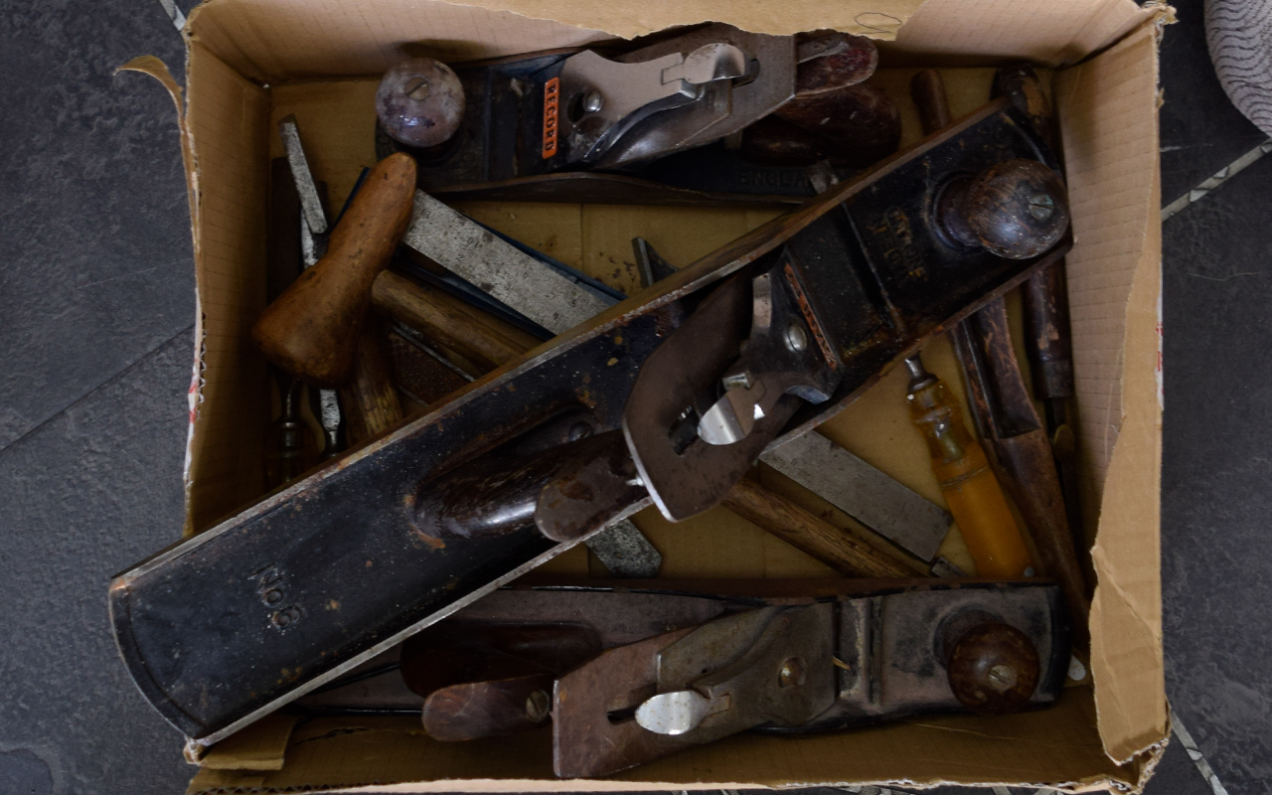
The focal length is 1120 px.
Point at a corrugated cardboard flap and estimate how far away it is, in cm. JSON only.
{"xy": [1117, 373], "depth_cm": 63.0}
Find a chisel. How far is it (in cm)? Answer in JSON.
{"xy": [1016, 414], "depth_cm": 65.3}
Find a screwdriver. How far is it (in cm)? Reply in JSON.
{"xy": [967, 478], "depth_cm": 66.4}
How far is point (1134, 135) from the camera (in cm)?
60.4
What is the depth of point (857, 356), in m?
0.598
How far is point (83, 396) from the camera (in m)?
0.724
